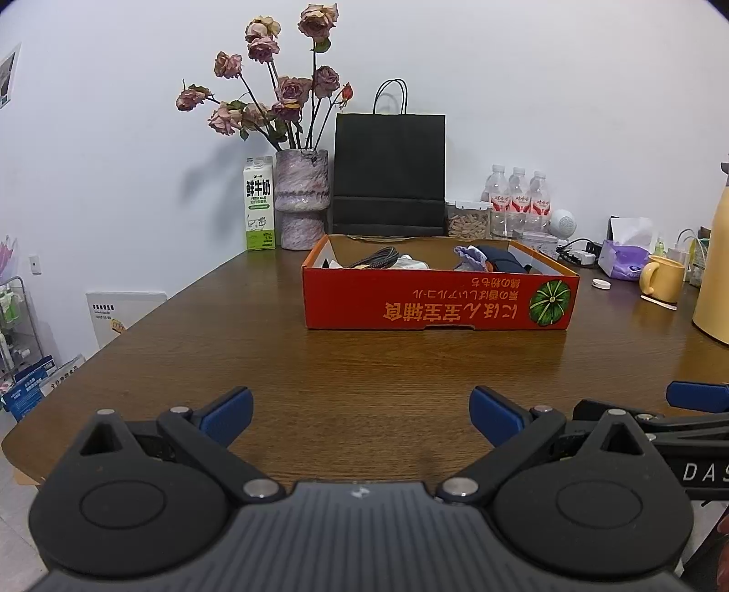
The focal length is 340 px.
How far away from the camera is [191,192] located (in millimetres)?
865

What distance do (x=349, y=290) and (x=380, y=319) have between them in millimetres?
48

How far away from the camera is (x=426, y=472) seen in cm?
19.1

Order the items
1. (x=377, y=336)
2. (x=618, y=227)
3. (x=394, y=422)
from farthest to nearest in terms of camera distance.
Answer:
(x=618, y=227) > (x=377, y=336) > (x=394, y=422)

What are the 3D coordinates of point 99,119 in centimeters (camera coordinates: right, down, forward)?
(-90.8, -64.0, 77.7)

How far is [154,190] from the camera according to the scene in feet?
2.837

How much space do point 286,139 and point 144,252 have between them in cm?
62.0

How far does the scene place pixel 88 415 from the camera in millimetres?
211

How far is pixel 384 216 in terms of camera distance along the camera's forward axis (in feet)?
2.474

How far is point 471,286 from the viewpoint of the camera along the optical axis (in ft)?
1.159

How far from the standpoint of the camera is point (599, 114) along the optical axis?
0.700 metres

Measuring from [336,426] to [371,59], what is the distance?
2.856 feet

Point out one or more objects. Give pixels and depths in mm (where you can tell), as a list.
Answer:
- black paper bag [390,172]: 723 mm
- milk carton [260,209]: 777 mm
- black cable [376,261]
- red cardboard box [438,302]: 362 mm

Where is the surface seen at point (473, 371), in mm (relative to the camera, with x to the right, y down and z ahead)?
(103, 61, 298)

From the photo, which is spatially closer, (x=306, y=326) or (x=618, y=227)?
(x=306, y=326)

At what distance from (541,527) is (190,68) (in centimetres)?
114.2

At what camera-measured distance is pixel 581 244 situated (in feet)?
2.705

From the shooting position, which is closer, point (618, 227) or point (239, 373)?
point (239, 373)
